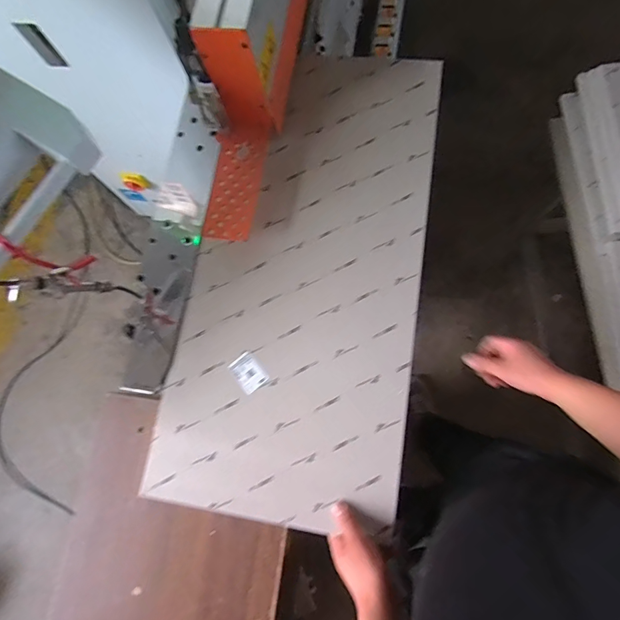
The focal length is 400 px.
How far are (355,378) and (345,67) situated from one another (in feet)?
2.021

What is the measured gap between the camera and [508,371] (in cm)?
63.0

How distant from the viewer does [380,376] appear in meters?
0.632

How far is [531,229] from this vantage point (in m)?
1.476

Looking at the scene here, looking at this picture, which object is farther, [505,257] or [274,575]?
[505,257]

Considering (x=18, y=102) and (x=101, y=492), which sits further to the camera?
(x=101, y=492)

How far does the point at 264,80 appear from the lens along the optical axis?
655 mm

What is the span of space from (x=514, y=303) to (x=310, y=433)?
133.2 centimetres

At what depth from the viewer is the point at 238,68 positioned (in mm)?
593

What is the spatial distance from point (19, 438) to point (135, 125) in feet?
4.295

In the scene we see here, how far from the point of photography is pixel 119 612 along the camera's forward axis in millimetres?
621

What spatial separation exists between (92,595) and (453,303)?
135.4 centimetres

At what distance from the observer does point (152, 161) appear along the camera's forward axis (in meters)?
1.188

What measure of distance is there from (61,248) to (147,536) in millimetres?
1559

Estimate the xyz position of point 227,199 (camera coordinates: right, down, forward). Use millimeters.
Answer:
(-143, -190, 680)

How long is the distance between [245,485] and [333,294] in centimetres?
33.8

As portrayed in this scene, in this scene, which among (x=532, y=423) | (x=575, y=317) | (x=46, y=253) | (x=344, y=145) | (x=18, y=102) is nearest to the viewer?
(x=18, y=102)

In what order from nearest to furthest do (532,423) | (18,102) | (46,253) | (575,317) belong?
(18,102) < (532,423) < (575,317) < (46,253)

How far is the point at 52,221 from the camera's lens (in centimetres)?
181.9

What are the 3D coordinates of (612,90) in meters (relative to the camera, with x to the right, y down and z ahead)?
(0.702, -0.510, 0.919)

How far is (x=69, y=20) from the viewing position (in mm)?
833

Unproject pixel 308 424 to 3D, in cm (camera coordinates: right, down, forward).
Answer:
(-0.3, 18.2, 62.9)

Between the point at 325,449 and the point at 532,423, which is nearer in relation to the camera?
the point at 325,449
